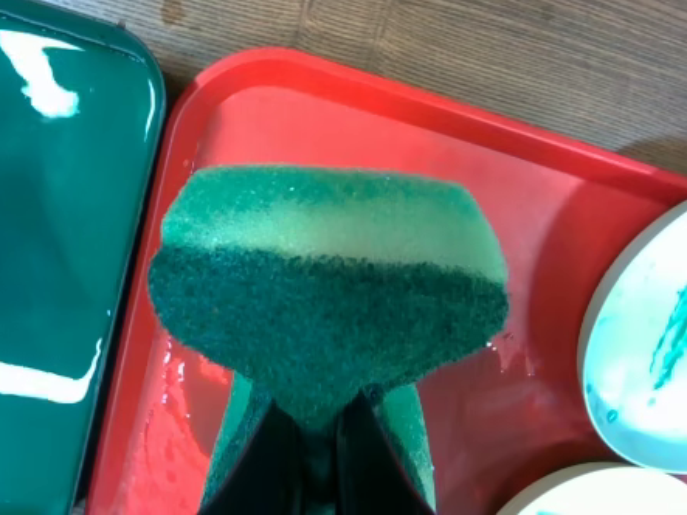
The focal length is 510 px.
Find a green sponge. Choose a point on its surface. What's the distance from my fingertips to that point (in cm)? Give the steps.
Where the fingertips would meet: at (317, 415), depth ≈ 9.5 cm
Green sponge: at (329, 272), depth ≈ 7.2 cm
Ahead = object depth − fingertip depth = 7.2 − 9.5 = -2.3 cm
Right of the fingertips ≈ 0.2 cm
Down from the fingertips ≈ -2.9 cm
Straight-line distance = √(ahead² + right² + down²) = √((-2.3)² + 0.2² + (-2.9)²) = 3.7 cm
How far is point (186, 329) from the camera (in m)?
0.078
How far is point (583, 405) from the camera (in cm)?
29.7
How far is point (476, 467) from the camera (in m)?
0.298
